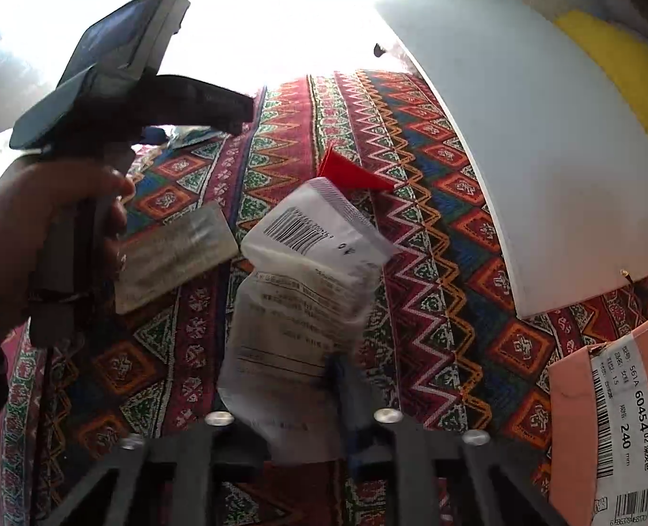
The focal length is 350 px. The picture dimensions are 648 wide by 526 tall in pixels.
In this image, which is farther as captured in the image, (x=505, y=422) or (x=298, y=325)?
(x=505, y=422)

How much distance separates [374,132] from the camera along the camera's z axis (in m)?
0.268

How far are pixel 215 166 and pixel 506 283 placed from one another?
237 mm

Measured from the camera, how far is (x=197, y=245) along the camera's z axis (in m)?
0.193

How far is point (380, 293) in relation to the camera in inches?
6.55

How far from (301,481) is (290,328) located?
7.6 centimetres

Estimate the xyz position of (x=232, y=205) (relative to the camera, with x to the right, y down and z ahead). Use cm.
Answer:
(-6.5, -4.2, 21.3)

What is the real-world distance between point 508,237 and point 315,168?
0.486 ft

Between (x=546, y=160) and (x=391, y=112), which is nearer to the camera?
(x=546, y=160)

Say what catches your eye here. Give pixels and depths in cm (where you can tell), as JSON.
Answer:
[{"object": "white board", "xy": [524, 157], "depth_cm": 18.6}, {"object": "white sachet", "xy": [310, 262]}, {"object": "red cone", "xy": [348, 172], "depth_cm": 21.4}, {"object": "pink labelled box", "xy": [571, 395]}, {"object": "silvery packet", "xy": [172, 257], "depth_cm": 18.8}]

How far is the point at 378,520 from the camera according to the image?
99mm

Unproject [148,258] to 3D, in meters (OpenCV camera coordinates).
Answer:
(-0.120, -0.006, 0.189)

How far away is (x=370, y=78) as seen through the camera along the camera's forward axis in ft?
1.194

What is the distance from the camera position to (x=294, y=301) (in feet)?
0.326

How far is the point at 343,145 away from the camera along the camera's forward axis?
0.833ft

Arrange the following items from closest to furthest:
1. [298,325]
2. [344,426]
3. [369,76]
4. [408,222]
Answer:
[344,426] < [298,325] < [408,222] < [369,76]

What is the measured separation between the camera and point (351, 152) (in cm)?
24.7

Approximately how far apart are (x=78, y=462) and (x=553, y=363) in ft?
0.913
